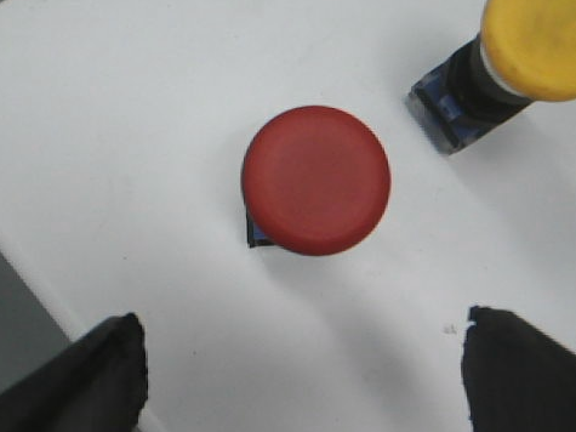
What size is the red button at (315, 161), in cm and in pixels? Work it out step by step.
True size ≈ 3.7 cm
Endpoints: (315, 106), (315, 254)
Size in the image = 254 - 106 = 148 px
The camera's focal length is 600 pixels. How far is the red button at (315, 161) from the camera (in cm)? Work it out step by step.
Distance = focal length * true size / size in the image = 600 * 3.7 / 148 = 15.0 cm
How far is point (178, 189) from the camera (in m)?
0.218
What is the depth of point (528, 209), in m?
0.230
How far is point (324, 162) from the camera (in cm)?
14.8
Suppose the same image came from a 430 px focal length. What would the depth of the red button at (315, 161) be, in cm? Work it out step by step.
Distance = focal length * true size / size in the image = 430 * 3.7 / 148 = 10.8 cm
